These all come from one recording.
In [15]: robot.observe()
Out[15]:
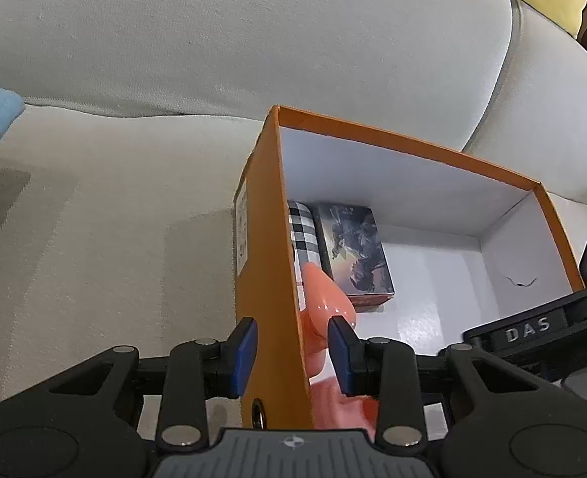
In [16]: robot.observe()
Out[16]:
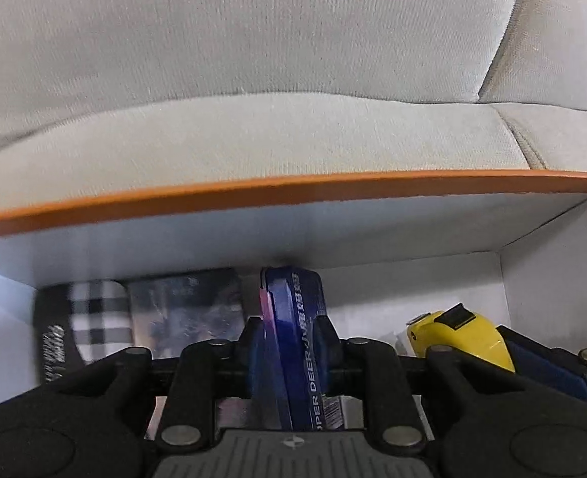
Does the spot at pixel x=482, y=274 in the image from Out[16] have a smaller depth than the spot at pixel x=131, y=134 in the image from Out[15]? yes
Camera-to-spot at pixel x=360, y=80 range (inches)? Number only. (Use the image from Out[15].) 15.5
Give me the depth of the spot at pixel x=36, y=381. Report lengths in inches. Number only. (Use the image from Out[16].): 6.0
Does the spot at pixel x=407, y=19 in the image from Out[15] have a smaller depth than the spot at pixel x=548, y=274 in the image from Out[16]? no
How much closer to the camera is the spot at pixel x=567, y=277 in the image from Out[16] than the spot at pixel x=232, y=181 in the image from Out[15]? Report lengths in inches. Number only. 7.0
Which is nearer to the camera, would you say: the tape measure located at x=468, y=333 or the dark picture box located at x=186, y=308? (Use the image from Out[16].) tape measure
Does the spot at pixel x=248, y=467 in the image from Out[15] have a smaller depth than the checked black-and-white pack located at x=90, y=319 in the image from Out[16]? yes
